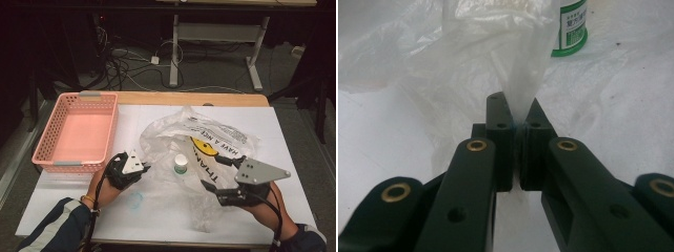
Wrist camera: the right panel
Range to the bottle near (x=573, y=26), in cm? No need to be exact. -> 16cm.
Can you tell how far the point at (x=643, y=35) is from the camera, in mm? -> The point at (x=643, y=35) sits about 169mm away.
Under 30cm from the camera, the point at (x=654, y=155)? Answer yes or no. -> yes
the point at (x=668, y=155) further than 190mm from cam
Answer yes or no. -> no
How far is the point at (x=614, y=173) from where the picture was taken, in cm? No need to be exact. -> Roughly 13cm.
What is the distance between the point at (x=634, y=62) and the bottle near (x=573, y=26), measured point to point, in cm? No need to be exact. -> Estimated: 5cm.
